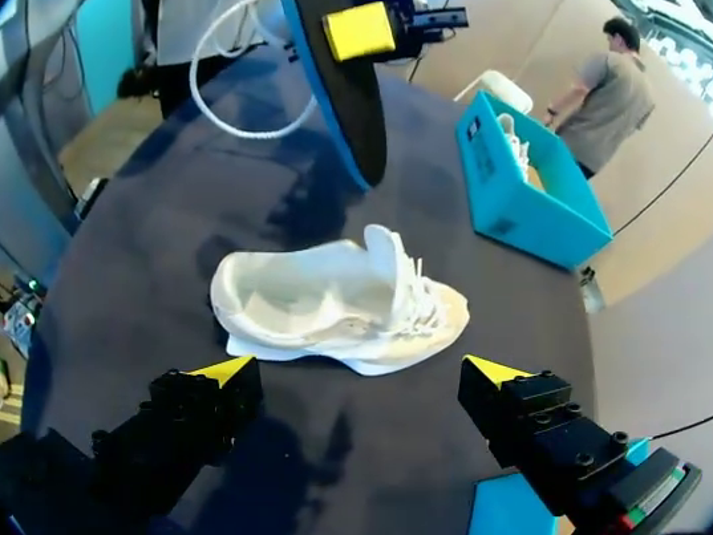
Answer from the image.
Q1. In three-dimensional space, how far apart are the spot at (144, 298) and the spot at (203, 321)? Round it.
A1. 4 inches

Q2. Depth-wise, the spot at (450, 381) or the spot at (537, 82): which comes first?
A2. the spot at (450, 381)

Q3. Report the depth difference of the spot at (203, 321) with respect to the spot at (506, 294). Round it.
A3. -5 inches

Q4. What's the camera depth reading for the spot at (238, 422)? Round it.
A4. 3 inches

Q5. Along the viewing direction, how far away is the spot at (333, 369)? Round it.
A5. 12 inches

